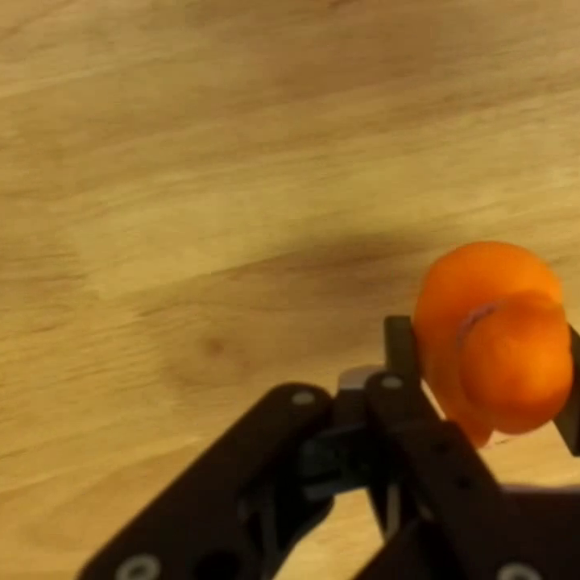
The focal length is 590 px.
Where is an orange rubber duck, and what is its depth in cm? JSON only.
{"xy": [489, 319], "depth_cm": 13.2}
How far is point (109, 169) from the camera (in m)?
0.21
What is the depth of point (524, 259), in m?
0.15
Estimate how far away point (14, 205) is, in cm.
21.3
